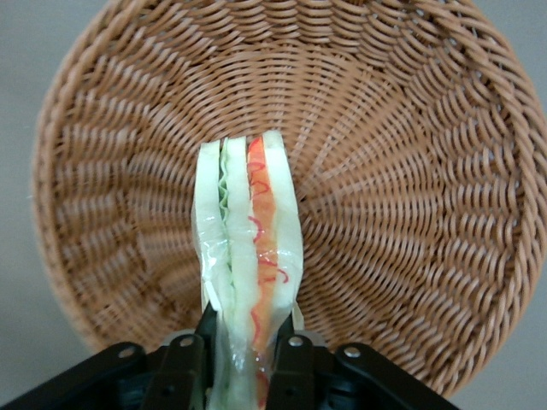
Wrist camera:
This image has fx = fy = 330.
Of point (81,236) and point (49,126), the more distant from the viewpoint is point (81,236).
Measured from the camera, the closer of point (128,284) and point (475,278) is point (475,278).
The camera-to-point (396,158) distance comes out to 21 centimetres.
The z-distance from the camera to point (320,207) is 22 centimetres.
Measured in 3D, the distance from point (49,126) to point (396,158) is 21 centimetres.
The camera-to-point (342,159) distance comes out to 22 centimetres.
